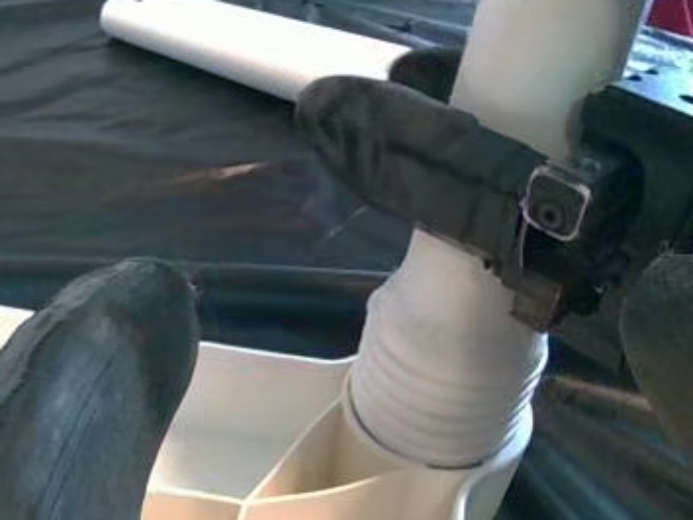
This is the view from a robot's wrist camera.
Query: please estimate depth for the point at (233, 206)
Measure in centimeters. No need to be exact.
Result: ~35 cm.
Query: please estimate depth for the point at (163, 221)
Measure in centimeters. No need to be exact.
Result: ~33 cm.
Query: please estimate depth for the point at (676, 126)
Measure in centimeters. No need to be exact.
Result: ~15 cm.
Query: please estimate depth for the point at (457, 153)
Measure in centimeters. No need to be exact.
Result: ~16 cm.
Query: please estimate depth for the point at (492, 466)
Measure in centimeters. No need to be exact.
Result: ~22 cm.
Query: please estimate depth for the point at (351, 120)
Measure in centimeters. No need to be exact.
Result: ~18 cm.
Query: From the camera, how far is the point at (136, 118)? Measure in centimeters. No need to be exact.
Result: ~40 cm.
